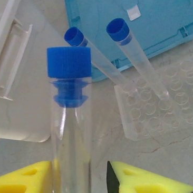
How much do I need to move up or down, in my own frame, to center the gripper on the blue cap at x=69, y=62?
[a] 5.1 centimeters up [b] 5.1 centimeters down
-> a
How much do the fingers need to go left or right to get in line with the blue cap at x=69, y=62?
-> 0.4 centimeters left
